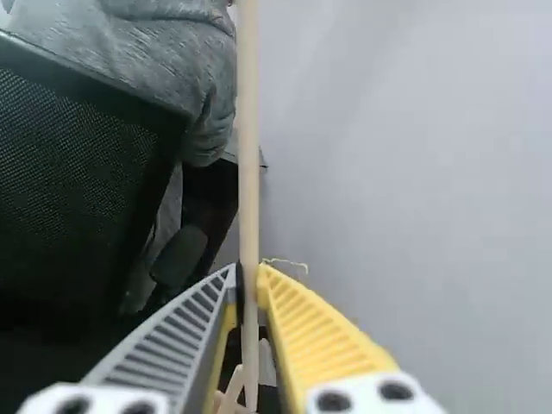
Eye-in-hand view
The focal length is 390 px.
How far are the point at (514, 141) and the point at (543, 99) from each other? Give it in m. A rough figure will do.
0.09
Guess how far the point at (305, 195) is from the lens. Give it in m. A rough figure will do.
1.38
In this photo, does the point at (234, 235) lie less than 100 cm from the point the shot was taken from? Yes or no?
no
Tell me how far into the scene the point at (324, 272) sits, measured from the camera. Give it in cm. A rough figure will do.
121
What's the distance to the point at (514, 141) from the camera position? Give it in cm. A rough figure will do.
74
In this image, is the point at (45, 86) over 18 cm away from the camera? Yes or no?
yes
